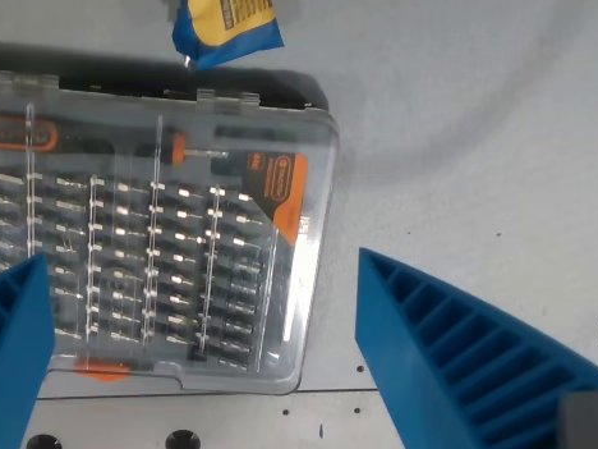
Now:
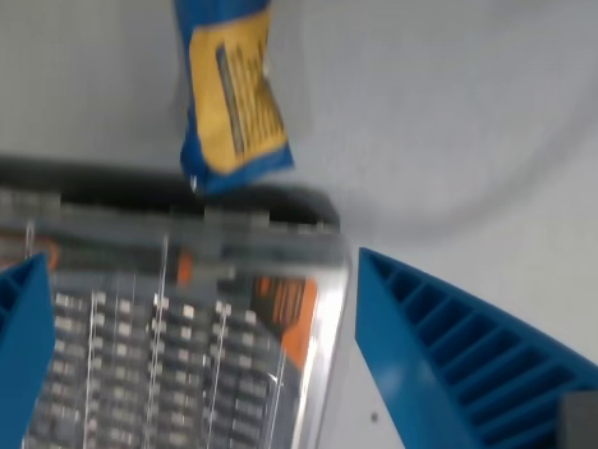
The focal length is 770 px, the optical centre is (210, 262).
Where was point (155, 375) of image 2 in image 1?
[153, 258]
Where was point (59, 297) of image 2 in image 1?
[59, 181]
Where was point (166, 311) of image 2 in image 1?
[162, 193]
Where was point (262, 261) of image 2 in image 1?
[253, 141]
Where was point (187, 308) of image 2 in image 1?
[182, 191]
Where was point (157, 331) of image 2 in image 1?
[154, 214]
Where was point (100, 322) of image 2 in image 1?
[99, 205]
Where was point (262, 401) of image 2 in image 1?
[256, 280]
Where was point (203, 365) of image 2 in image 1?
[199, 247]
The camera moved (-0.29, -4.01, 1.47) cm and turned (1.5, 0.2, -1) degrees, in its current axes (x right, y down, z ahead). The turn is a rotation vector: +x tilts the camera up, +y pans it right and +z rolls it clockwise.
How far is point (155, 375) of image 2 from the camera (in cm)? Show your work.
In image 1: (153, 258)
Lens distortion: small
Without the rotation = (153, 258) rotated by (-1.5, -0.2, 1) degrees = (150, 277)
Disparity in y = 277 - 375 = -98 px
Pixels from centre = 277 - 262 = 15 px
Depth = (focal length * move down - pixels from centre * move ahead) / disparity = (770 * (-4.01) - 15 * 1.47) / (-98) = (-3087.7 - 22.05) / (-98) = -3109.75 / (-98) = 31.7 cm
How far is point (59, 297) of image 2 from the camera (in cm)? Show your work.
In image 1: (59, 181)
Lens distortion: small
Without the rotation = (59, 181) rotated by (-1.5, -0.2, 1) degrees = (58, 199)
Disparity in y = 199 - 297 = -98 px
Pixels from centre = 199 - 262 = -63 px
Depth = (focal length * move down - pixels from centre * move ahead) / disparity = (770 * (-4.01) - (-63) * 1.47) / (-98) = (-3087.7 - (-92.61)) / (-98) = -2995.09 / (-98) = 30.6 cm
